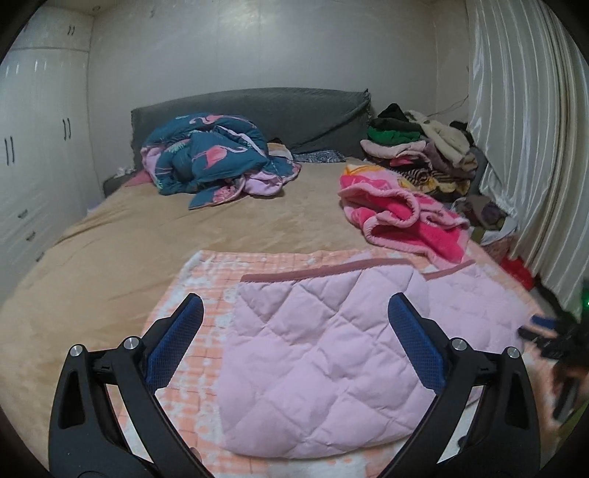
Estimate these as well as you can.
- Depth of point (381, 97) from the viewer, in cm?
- Close to 178.2 centimeters.
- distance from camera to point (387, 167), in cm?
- I'd estimate 155.3 centimeters.
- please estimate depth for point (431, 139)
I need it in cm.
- Looks like 138.1 centimeters.
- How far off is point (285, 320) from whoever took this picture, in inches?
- It's roughly 11.5 inches from the lens.
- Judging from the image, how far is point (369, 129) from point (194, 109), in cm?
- The distance is about 149.4 centimeters.
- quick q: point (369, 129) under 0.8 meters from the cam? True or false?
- false
